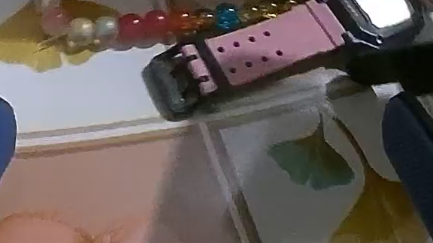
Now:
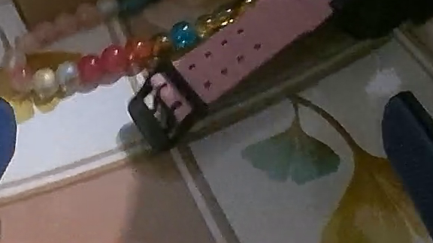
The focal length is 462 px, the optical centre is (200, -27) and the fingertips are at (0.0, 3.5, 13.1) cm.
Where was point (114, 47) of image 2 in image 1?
[158, 12]
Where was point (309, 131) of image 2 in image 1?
[330, 141]
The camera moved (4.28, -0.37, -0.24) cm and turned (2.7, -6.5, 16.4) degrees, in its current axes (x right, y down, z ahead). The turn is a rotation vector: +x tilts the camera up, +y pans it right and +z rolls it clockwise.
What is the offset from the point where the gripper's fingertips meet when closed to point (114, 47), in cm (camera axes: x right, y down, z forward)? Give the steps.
Same point in image 1: (158, 12)
Lens distortion: small
Corrected for the turn = (158, 12) rotated by (-2.7, 6.5, -16.4) degrees = (226, 36)
Shift in x = 226 - 114 = 112 px
Pixels from centre = 226 - 200 = 26 px
Depth = (focal length * move right - pixels from centre * move ahead) / shift = (462 * 4.28 - 26 * (-0.24)) / 112 = (1977.36 - (-6.24)) / 112 = 1983.6 / 112 = 17.7 cm
Right of the camera = (x - centre x) * depth / focal length = (114 - 200) * 17.7 / 462 = -3.3 cm
Down from the camera = (y - centre y) * depth / focal length = (47 - (-27)) * 17.7 / 462 = 2.8 cm
From the fingertips = (right, down, depth) - fingertips = (-3.3, 2.8, 17.7) - (0.0, 3.5, 13.1) = (-3.3, -0.7, 4.6) cm
Would closing now pinch that exact spot? no
